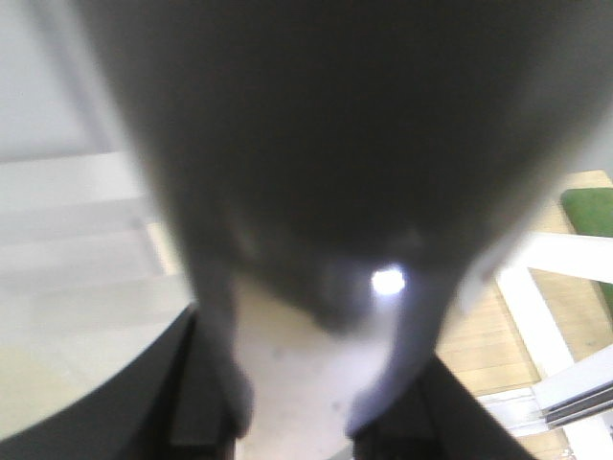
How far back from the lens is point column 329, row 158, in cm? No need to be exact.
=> ~7 cm.
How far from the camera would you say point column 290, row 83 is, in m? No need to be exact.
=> ~0.07 m.
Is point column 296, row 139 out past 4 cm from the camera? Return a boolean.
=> True
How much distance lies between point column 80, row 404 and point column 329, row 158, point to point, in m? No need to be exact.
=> ~0.05 m.
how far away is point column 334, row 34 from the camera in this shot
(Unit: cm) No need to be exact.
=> ~6 cm.
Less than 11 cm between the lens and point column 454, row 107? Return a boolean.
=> True
